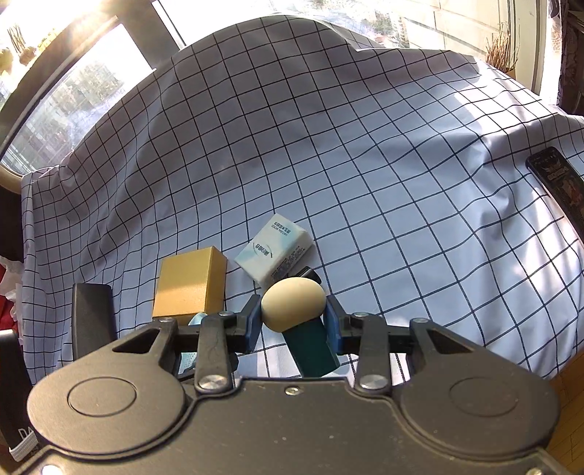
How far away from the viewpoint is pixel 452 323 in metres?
0.205

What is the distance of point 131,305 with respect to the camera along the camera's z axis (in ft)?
1.163

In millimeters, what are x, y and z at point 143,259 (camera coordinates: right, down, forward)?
(-247, 34, 399)

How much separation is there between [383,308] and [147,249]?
0.365m

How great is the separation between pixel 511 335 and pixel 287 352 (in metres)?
0.216

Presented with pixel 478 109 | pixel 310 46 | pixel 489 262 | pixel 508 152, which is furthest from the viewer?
pixel 310 46

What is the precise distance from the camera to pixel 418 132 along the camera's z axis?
0.312 m

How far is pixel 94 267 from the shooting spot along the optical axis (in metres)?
0.443

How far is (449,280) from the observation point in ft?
0.743

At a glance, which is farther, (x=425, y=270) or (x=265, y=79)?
(x=265, y=79)

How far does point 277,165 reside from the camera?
0.393 m

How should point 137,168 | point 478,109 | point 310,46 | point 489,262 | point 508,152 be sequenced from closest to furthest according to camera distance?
point 489,262
point 508,152
point 478,109
point 310,46
point 137,168

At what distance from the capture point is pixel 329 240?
0.298m

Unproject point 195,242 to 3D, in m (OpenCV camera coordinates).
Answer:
(-0.141, 0.006, 0.376)

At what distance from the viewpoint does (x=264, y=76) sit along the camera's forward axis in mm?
367

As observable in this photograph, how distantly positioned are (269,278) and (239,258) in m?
0.045

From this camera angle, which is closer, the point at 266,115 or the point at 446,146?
the point at 446,146

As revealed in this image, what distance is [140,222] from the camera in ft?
1.406

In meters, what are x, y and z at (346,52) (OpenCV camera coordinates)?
(0.082, -0.292, 0.352)

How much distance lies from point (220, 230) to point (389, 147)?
25.4 centimetres

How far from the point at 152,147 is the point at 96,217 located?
208 mm

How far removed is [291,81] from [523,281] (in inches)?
15.96
